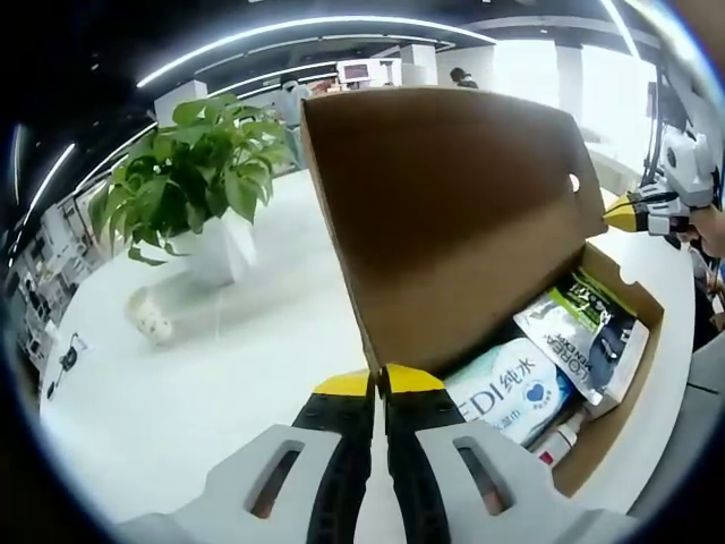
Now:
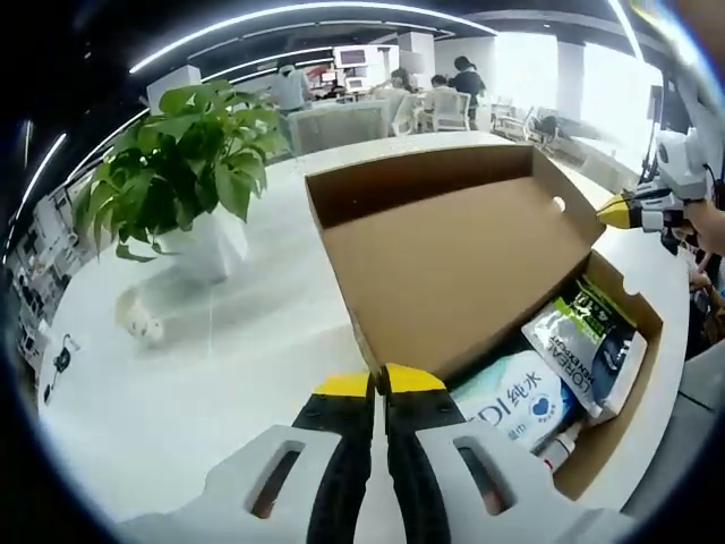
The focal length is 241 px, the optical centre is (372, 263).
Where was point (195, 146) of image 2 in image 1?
[205, 155]
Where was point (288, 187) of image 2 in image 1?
[293, 198]
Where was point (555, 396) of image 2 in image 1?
[551, 382]
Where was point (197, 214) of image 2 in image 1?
[208, 218]
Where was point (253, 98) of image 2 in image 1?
[259, 112]
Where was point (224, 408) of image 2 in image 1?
[227, 400]
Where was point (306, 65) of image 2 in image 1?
[310, 80]
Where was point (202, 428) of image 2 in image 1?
[204, 420]
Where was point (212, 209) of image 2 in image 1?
[221, 214]
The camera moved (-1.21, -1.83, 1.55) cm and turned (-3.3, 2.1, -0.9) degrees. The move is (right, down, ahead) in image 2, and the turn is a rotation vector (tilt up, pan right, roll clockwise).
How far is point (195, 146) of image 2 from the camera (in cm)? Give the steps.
In image 1: (205, 155)
Lens distortion: too large to triangulate
Estimated depth ≈ 21.1 cm
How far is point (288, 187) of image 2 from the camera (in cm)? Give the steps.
In image 1: (293, 198)
Lens distortion: too large to triangulate
Estimated depth ≈ 59.5 cm
